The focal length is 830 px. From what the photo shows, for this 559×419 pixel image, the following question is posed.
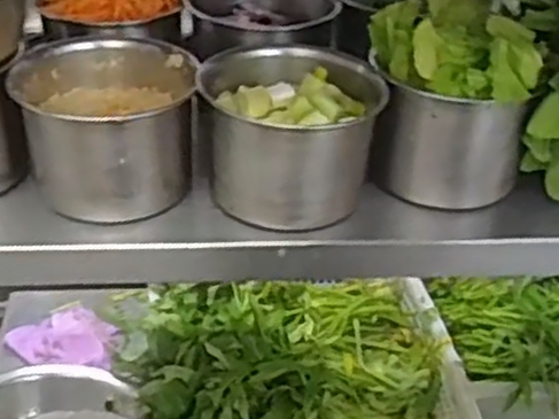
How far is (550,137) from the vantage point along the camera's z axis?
54.8cm

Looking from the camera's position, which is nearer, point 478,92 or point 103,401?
point 478,92

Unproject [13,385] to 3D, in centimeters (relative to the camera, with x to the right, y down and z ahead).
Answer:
(-27.8, 18.4, 85.3)

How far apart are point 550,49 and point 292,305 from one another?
495 millimetres

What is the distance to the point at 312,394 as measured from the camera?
89.6 cm

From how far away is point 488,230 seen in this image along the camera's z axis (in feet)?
1.955

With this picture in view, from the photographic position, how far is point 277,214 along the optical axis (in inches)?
21.89

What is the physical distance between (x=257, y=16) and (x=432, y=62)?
22.4 cm

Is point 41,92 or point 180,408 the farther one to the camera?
point 180,408

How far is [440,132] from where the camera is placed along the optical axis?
55.9 centimetres

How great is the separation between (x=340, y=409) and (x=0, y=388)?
36.1 cm

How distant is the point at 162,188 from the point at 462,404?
1.634 feet

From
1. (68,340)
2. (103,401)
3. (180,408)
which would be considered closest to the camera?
(180,408)

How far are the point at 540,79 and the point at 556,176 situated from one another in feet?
0.253

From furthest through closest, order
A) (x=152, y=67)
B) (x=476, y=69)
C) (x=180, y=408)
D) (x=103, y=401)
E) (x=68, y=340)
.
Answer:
(x=68, y=340)
(x=103, y=401)
(x=180, y=408)
(x=152, y=67)
(x=476, y=69)

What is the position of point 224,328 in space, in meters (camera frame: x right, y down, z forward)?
(-0.059, 0.129, 0.885)

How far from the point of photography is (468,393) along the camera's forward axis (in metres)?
0.915

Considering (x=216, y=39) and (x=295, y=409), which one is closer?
(x=216, y=39)

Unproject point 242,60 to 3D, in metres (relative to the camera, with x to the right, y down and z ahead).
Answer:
(-0.025, -0.102, 0.575)

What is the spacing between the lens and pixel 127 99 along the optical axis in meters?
0.598

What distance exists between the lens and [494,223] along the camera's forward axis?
596 mm

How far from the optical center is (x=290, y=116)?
548mm

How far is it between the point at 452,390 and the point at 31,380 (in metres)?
0.466
